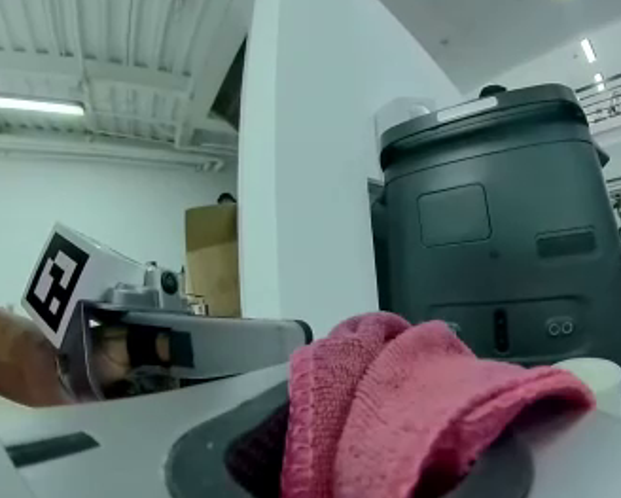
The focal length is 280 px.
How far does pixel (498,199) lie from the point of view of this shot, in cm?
It's roughly 49.0 cm from the lens.
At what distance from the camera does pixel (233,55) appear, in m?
The depth is 2.066 m.
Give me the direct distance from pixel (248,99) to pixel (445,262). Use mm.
641 mm
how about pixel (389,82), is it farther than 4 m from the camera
no
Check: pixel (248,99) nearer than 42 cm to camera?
no
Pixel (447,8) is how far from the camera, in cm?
312.3 cm.
